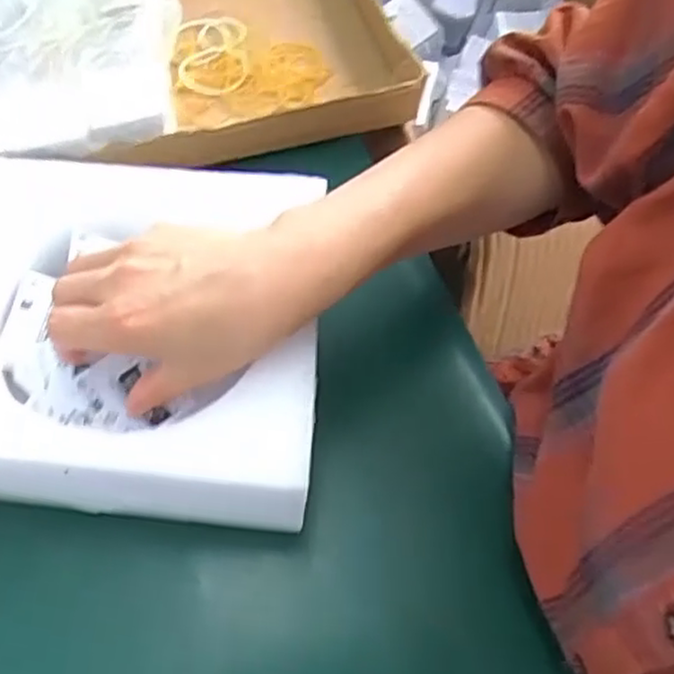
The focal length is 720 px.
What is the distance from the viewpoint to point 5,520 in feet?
1.227

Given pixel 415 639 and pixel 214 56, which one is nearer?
pixel 415 639

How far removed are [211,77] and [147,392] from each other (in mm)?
278

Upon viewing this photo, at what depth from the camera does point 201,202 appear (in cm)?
41.7

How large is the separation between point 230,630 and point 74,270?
0.216 meters

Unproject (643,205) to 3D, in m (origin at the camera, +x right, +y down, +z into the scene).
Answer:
(0.119, -0.054, 0.311)

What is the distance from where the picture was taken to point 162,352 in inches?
12.98

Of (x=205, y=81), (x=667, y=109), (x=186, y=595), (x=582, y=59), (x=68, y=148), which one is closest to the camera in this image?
(x=667, y=109)

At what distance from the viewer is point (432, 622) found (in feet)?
1.339

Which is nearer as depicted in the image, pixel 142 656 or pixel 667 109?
pixel 667 109

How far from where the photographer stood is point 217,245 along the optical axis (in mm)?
339

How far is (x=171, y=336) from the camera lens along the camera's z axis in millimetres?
325

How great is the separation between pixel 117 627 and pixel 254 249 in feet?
0.724

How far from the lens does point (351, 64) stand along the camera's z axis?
0.671m

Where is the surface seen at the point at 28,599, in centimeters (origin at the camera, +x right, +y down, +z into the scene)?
(-16.7, 14.1, 36.8)

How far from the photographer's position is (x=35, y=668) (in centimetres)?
35.7

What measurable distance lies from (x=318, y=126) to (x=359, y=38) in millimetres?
202

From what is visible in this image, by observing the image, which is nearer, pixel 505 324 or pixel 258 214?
pixel 258 214

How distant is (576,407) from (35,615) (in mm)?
291

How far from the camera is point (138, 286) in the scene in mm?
319

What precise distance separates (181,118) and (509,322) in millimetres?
285

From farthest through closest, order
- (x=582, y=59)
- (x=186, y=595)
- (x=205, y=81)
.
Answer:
(x=205, y=81), (x=186, y=595), (x=582, y=59)

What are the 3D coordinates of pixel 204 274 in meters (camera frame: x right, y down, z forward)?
(-0.063, -0.029, 0.323)
